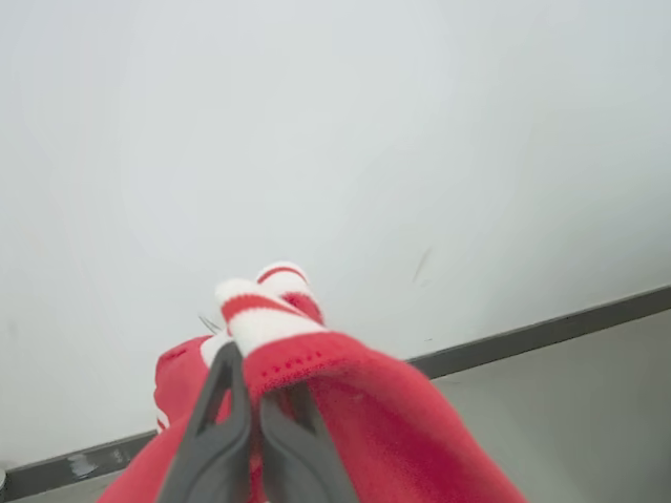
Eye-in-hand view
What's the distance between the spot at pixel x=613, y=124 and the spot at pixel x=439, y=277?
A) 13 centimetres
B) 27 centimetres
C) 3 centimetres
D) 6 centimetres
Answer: B)
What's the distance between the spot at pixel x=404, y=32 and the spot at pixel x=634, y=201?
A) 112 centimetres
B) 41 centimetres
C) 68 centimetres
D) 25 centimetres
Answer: B)
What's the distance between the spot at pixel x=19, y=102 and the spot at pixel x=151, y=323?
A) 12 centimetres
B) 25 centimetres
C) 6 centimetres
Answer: B)
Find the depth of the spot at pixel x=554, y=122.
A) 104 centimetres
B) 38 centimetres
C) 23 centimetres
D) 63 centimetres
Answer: D)
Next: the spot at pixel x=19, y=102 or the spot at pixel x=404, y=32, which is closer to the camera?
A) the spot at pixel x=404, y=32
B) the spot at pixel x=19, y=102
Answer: B)
